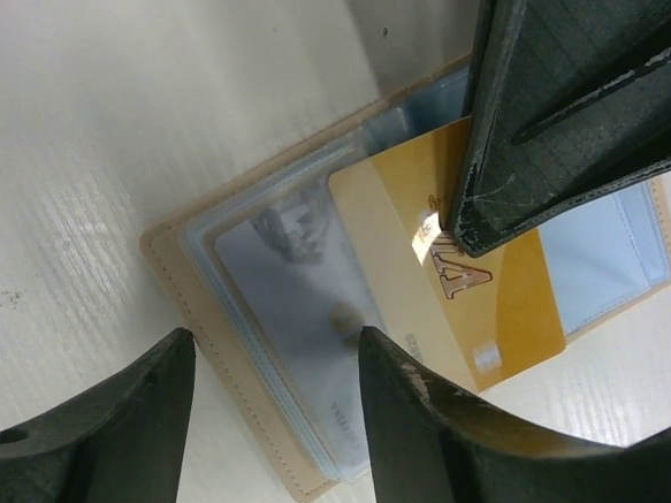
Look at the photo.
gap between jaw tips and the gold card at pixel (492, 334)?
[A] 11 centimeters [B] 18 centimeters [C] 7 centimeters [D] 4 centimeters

C

